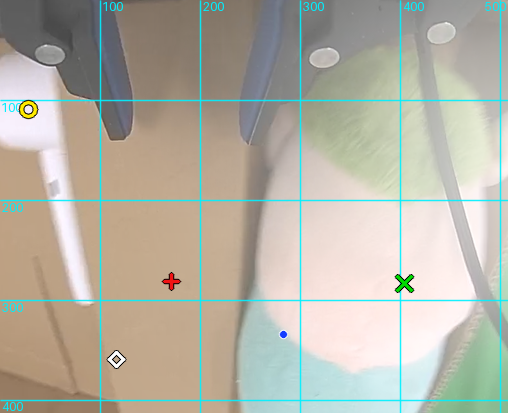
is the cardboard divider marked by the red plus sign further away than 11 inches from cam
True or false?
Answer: False
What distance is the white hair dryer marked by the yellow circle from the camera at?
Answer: 6.3 inches
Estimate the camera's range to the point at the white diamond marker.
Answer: 8.5 inches
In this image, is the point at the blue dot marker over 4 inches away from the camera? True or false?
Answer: True
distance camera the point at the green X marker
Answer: 4.7 inches
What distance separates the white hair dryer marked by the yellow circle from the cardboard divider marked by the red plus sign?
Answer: 4.3 inches
